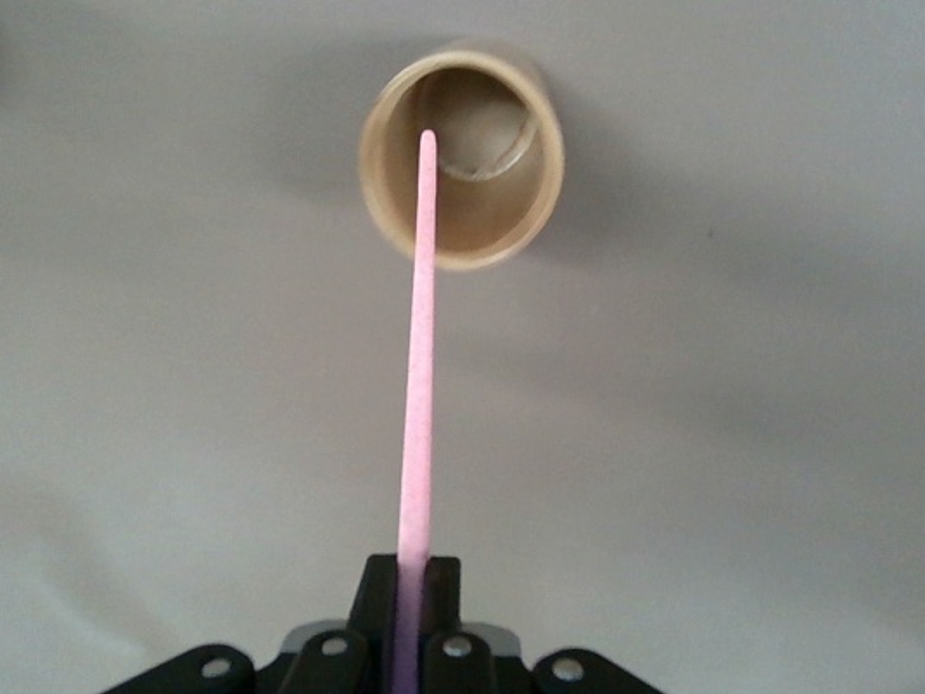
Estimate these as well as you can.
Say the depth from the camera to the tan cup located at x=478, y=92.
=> About 13.8 inches from the camera.
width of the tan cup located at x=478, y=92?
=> Around 3.1 inches across.
